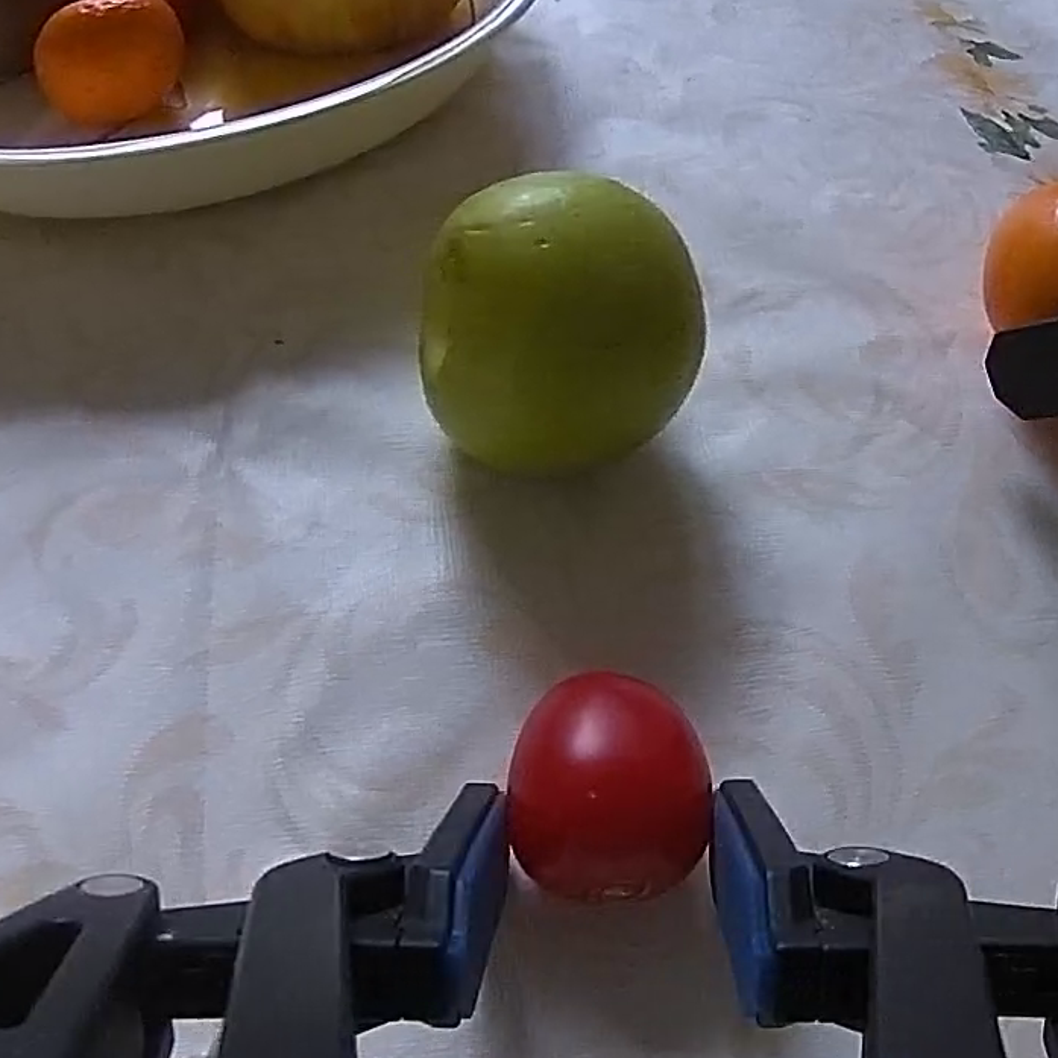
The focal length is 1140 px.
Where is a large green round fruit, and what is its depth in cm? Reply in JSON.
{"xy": [559, 319], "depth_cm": 17.6}
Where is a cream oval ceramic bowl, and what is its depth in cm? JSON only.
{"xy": [368, 107], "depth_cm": 21.9}
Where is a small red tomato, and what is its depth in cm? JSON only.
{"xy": [610, 805], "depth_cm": 13.8}
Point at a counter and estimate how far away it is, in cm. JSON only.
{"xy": [0, 591], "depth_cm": 17.9}
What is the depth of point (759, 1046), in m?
0.151
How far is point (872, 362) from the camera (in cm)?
23.4
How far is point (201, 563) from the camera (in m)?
0.187
